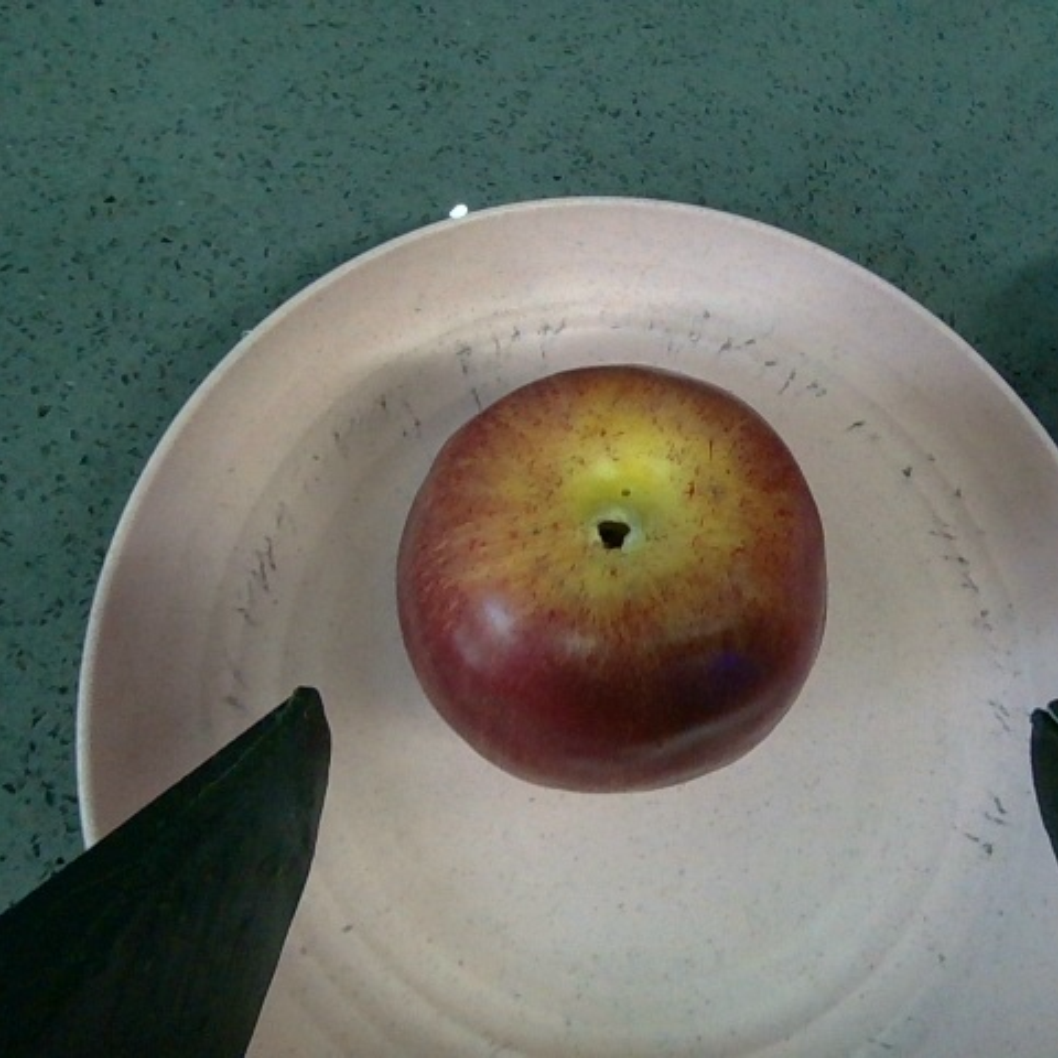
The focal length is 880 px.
Could a parallel gripper set to 10cm close around the apple?
A) No B) Yes
B) Yes
